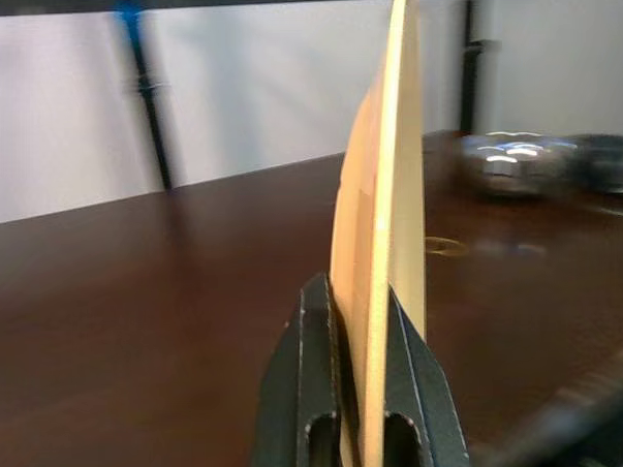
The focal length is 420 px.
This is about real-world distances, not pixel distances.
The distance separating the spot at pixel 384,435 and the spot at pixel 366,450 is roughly four millimetres.
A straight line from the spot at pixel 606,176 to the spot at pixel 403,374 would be five hundred seventy-nine millimetres long.
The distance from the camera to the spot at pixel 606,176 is five hundred twenty-two millimetres.
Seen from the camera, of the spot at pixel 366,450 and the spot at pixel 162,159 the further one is the spot at pixel 162,159.
